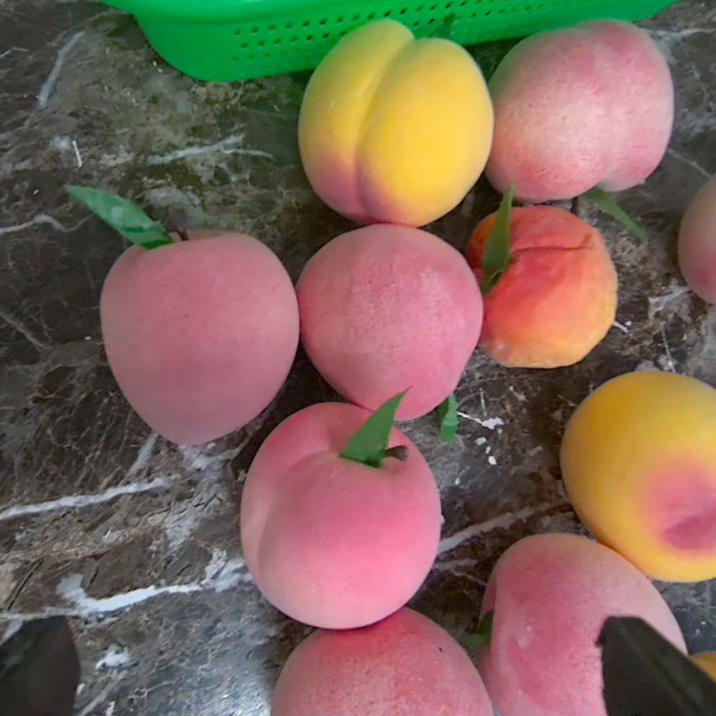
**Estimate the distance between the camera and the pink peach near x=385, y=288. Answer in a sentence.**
It's roughly 20.4 cm from the lens.

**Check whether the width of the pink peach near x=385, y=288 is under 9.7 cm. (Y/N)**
Y

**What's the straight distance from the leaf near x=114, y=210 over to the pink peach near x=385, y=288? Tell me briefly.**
approx 10.2 cm

